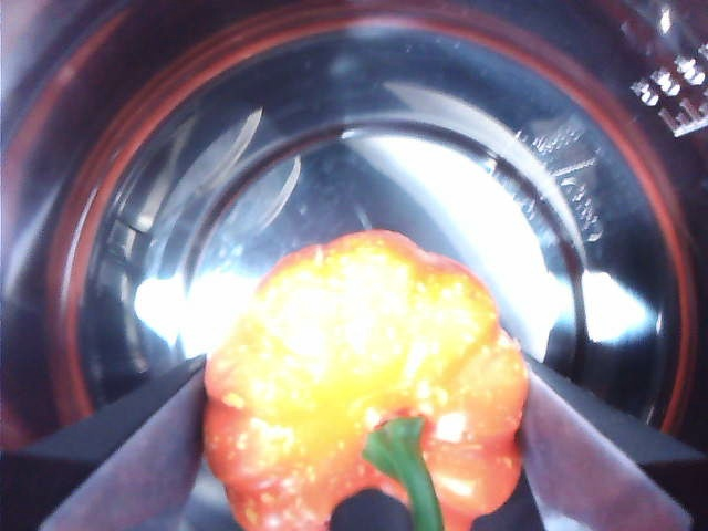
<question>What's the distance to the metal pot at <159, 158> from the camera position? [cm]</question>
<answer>14.6 centimeters</answer>
